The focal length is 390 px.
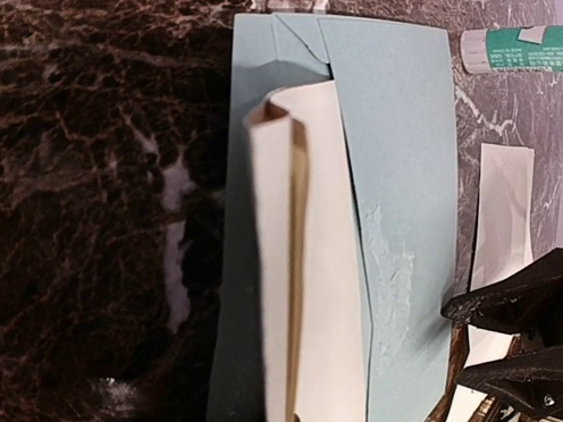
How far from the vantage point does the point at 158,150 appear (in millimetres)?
76

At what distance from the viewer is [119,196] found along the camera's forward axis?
0.072 meters

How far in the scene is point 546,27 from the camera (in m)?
0.143

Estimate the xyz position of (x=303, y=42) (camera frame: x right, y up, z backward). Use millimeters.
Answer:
(6, 46, -99)

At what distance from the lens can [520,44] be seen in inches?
5.99

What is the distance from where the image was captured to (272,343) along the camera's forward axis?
0.095 metres

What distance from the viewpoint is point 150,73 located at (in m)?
0.072

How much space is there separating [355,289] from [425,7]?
0.403 feet

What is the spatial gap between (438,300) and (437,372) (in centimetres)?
5.5

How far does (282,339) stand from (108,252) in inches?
1.94

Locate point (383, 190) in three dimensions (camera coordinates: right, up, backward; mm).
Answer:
(35, 7, -132)

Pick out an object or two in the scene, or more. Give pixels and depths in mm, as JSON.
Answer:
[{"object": "glue stick", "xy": [546, 50], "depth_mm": 143}, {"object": "envelope", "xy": [404, 153], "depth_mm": 141}, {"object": "letter", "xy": [313, 290], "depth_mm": 106}]

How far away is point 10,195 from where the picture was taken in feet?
0.187

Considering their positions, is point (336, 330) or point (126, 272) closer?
point (126, 272)

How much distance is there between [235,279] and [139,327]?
0.027 m

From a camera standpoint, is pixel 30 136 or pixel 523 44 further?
pixel 523 44

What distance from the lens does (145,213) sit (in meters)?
0.076
